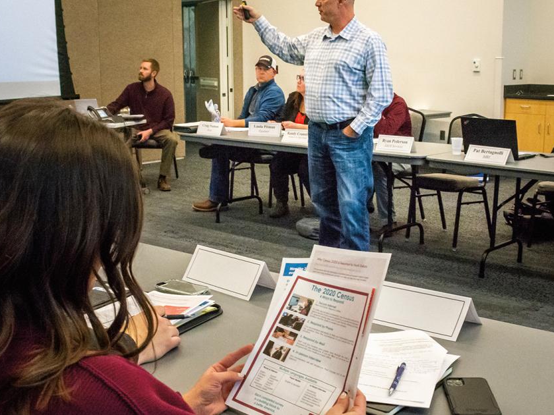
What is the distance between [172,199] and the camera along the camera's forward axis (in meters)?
5.75

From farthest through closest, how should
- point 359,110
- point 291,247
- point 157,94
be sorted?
1. point 157,94
2. point 291,247
3. point 359,110

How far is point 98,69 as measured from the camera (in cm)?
707

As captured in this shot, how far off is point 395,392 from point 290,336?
203 millimetres

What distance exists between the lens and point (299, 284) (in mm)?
1100

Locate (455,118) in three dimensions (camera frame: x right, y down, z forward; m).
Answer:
(1.25, -0.62, 4.67)

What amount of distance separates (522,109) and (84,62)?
4.42m

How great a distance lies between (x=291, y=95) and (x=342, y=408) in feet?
14.3

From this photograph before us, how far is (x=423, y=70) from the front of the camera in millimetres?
6920

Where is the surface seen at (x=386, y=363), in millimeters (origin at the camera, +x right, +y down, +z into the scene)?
(198, 281, 1200)

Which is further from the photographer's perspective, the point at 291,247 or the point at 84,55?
the point at 84,55

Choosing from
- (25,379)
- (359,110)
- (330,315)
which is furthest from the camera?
(359,110)

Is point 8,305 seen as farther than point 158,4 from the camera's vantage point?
No

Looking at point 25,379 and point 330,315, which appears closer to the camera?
point 25,379

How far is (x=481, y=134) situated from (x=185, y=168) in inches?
173

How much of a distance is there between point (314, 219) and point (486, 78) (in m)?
2.94

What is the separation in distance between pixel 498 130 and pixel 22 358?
10.3 ft

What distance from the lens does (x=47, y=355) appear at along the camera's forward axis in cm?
72

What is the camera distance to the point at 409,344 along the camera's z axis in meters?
1.27

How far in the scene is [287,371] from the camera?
1.07 metres

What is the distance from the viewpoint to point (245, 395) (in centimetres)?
109

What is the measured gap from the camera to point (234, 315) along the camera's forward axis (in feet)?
4.79

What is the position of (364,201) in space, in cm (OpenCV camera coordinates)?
(45, -3, 340)
